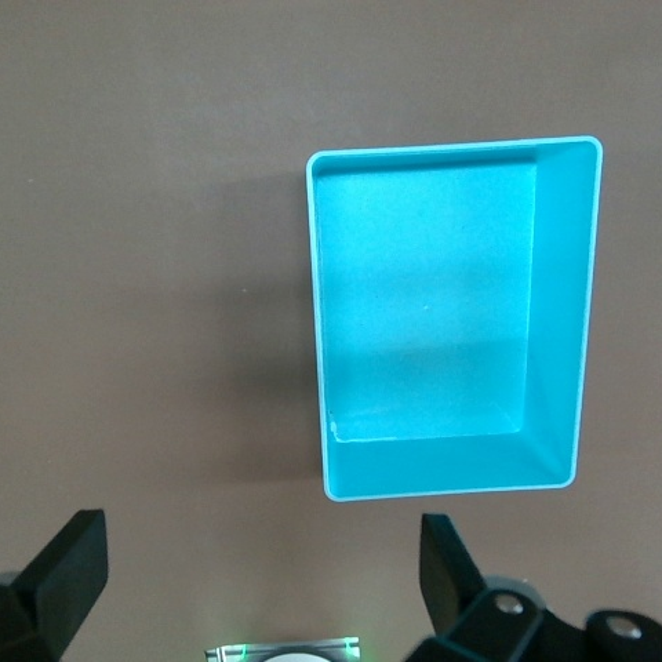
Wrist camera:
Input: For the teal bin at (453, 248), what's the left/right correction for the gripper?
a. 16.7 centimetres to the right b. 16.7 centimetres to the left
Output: a. 16.7 centimetres to the right
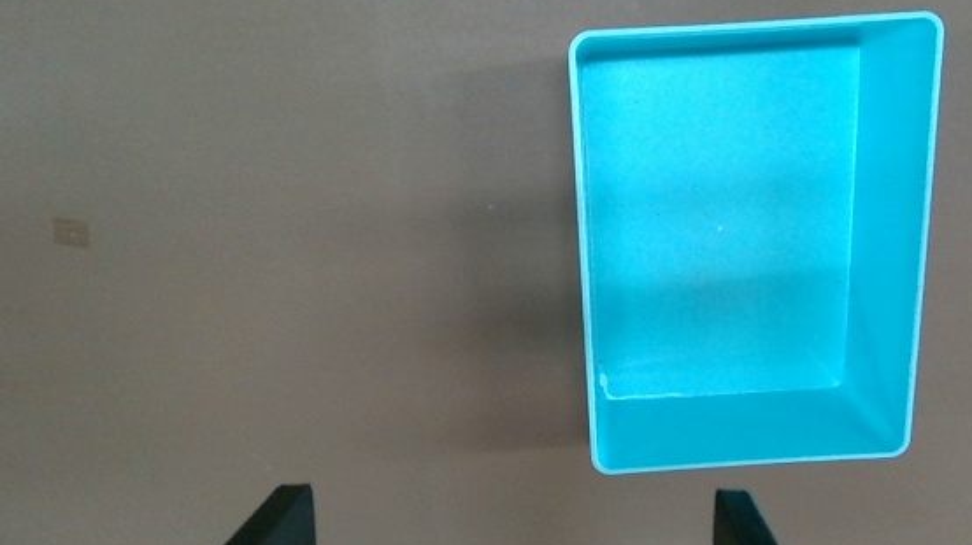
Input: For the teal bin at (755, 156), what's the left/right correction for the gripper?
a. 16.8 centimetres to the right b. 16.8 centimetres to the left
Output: a. 16.8 centimetres to the right
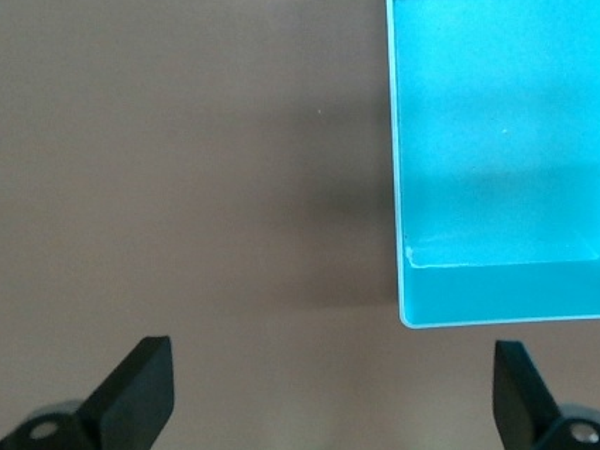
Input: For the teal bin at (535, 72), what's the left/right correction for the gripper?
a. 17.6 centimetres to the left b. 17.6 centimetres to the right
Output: b. 17.6 centimetres to the right
